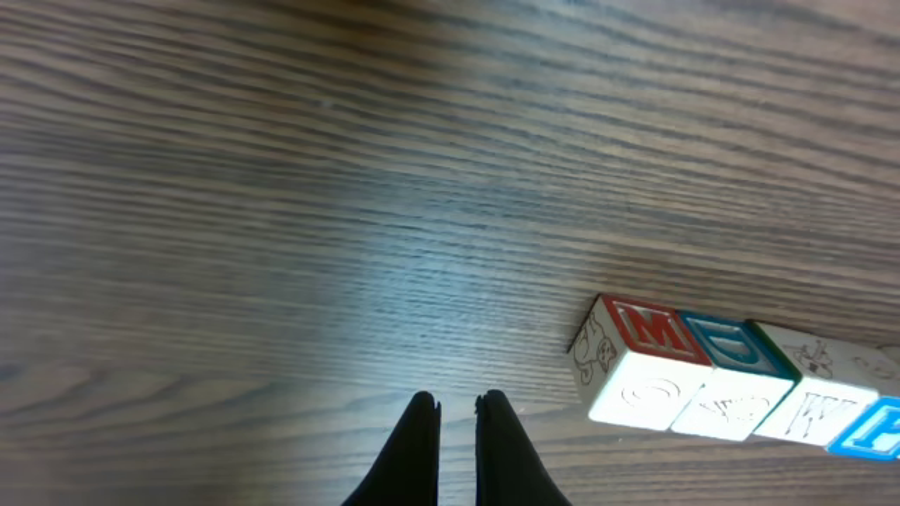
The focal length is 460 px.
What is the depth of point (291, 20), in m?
0.111
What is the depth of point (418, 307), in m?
0.158
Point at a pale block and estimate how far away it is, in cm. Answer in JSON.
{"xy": [833, 394], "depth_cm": 14.8}
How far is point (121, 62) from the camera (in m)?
0.115
